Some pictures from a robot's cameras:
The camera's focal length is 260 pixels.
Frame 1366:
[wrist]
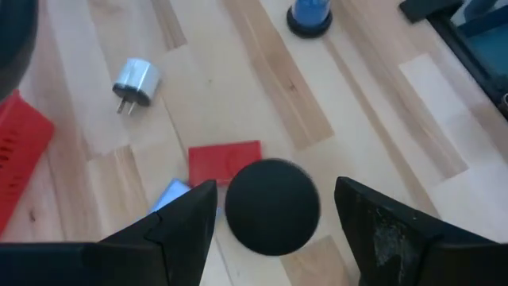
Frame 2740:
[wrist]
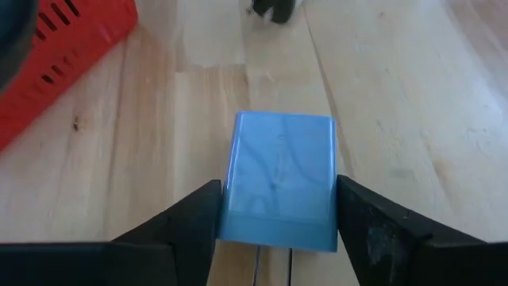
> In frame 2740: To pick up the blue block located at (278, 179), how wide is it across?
About 4.3 centimeters
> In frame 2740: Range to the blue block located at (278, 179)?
About 10.0 centimeters
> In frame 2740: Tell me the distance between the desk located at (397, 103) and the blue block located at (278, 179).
About 8.9 centimeters
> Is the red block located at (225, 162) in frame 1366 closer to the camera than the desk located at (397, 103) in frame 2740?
Nope
